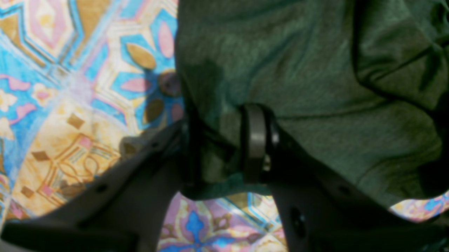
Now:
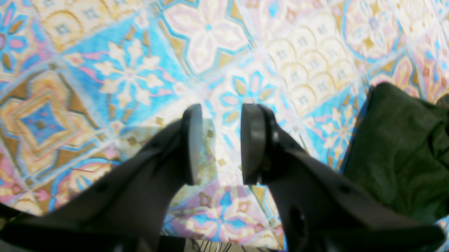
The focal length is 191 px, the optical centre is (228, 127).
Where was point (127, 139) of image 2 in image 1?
[19, 191]
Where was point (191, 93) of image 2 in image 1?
[64, 97]
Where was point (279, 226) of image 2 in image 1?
[280, 228]
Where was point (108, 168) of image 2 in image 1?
hidden
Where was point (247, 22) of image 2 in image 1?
out of view
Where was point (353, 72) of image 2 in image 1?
out of view
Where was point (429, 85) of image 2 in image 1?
out of view
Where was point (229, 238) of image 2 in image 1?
out of view
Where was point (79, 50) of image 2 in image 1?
out of view
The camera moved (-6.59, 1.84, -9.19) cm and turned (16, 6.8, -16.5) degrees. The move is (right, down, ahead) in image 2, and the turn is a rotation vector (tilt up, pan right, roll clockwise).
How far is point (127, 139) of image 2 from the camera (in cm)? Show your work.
Match in image 1: (19, 191)
Lens distortion: small
Without the rotation = (19, 191) rotated by (-16, -6.8, 16.5) degrees = (-89, 186)
Disparity in x = -89 - 127 = -216 px
Pixels from centre = -89 - 228 = -317 px
Depth = (focal length * move right - pixels from centre * move ahead) / disparity = (191 * (-6.59) - (-317) * (-9.19)) / (-216) = (-1258.69 - 2913.23) / (-216) = -4171.92 / (-216) = 19.3 cm
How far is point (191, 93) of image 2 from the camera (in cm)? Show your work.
Match in image 1: (64, 97)
Lens distortion: small
Without the rotation = (64, 97) rotated by (-16, -6.8, 16.5) degrees = (38, 97)
Disparity in x = 38 - 191 = -153 px
Pixels from centre = 38 - 228 = -190 px
Depth = (focal length * move right - pixels from centre * move ahead) / disparity = (191 * (-6.59) - (-190) * (-9.19)) / (-153) = (-1258.69 - 1746.1) / (-153) = -3004.79 / (-153) = 19.6 cm
